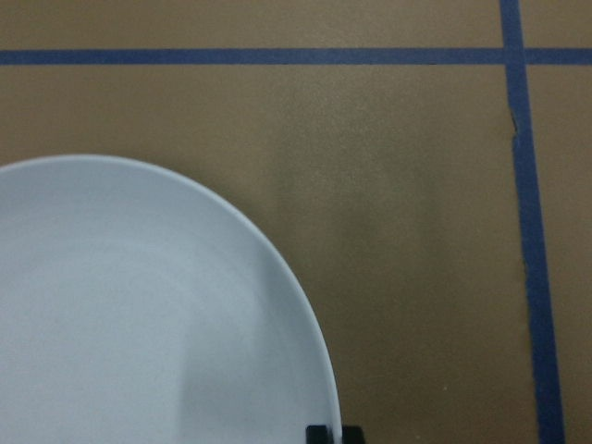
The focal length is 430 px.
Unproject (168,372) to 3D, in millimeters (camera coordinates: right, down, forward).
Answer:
(-56, 66, 186)

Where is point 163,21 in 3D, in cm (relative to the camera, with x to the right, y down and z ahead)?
(-7.6, -11.2, 24.1)

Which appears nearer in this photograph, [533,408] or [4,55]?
[533,408]

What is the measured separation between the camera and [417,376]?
6.94 inches

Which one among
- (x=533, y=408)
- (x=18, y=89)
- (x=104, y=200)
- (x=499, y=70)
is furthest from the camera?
(x=18, y=89)

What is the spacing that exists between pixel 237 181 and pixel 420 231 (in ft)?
0.294

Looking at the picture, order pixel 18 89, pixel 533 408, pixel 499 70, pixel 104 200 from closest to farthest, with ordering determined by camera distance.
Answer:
pixel 533 408 < pixel 104 200 < pixel 499 70 < pixel 18 89

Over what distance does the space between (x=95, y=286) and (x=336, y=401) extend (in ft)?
0.389

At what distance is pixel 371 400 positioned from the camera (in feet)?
0.575

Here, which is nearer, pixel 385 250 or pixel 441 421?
pixel 441 421

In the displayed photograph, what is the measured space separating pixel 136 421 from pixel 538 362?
0.555 feet

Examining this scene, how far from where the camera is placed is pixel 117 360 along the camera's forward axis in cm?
18.8

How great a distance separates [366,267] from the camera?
19.1cm

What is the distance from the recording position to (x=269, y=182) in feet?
0.679

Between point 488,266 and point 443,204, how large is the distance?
33 mm

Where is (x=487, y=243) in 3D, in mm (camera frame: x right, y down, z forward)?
(84, 10, 190)

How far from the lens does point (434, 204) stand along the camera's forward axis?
19.7 cm

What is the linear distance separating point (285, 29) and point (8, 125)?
15.8cm

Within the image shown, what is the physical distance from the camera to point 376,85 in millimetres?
218

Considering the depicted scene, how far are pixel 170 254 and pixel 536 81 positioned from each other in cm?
19.5

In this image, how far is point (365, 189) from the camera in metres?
0.202

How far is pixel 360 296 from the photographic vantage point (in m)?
0.188

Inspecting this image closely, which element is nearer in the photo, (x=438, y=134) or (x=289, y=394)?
(x=289, y=394)
